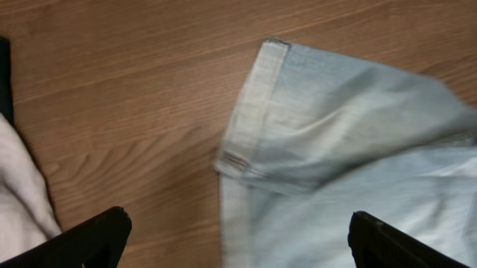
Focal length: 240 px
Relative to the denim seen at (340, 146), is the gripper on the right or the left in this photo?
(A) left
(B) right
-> (A)
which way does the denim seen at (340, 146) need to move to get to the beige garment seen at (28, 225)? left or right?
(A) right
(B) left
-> (B)
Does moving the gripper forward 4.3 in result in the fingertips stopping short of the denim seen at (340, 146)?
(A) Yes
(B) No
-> (A)
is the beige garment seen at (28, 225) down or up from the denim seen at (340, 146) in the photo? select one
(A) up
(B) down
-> (B)
